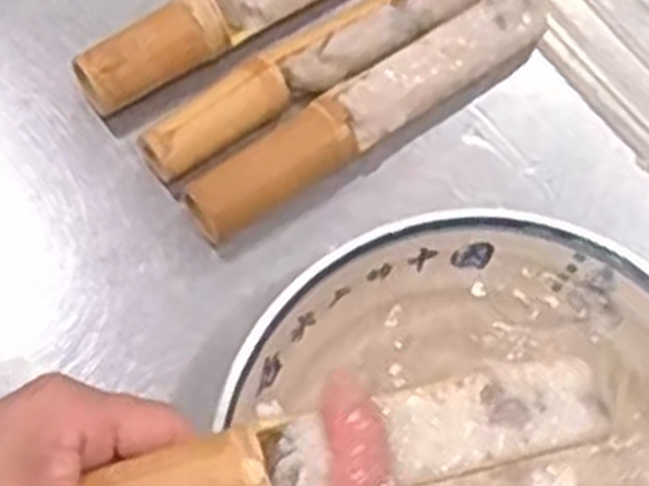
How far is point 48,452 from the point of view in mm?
338

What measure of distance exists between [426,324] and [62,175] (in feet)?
0.633

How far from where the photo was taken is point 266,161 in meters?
0.523

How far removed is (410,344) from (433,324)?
0.044 feet

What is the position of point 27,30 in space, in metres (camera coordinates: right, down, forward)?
(-0.149, -0.106, 0.564)

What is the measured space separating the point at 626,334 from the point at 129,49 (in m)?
0.259

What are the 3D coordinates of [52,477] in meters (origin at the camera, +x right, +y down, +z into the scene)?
(-0.084, 0.072, 0.335)

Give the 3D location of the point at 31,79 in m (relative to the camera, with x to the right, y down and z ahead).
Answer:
(-0.145, -0.081, 0.556)

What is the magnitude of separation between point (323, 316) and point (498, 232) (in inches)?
3.11

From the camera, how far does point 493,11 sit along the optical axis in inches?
22.45

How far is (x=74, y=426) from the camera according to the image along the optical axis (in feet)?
1.130

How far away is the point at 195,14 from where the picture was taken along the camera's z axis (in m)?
0.542

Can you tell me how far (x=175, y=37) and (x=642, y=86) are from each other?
24.1cm

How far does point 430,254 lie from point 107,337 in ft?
0.526

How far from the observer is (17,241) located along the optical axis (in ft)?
1.743

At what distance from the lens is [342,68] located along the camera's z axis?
0.554 m

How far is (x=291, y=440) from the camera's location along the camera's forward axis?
36.7 cm

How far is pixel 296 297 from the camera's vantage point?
17.21 inches
